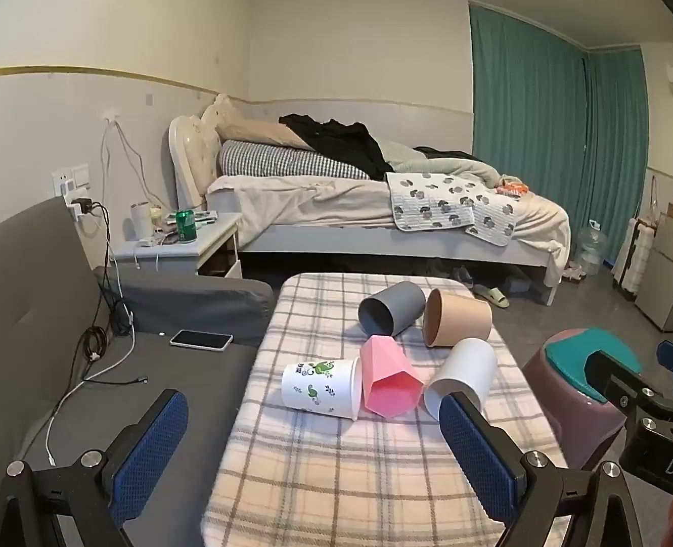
The pink faceted cup located at x=388, y=381 — depth?
Answer:
It's about 31.8cm away.
Figure out whether the plaid-covered table located at x=324, y=505 or the tan cup located at x=458, y=318 is nearer the camera.
Answer:
It looks like the plaid-covered table is nearer.
distance from camera to the plain white cup located at x=463, y=381?
Answer:
Roughly 29.2cm.
From the camera's point of view, how much farther is the phone located at x=202, y=340 than the point at x=398, y=407?
Answer:
Something like 42.0cm.
Is the nightstand located at x=183, y=247 further away from the camera than the grey cup located at x=393, y=308? Reply YES or NO.
Answer:
YES.
In this image, which is closer: the point at x=106, y=227 or the point at x=159, y=520?
Answer:
The point at x=159, y=520 is nearer.
i need the depth for the point at x=200, y=182
Answer:
Depth: 141.5cm.
Depth to the point at x=454, y=116, please.
Answer:
The camera is 252.7cm from the point at x=454, y=116.
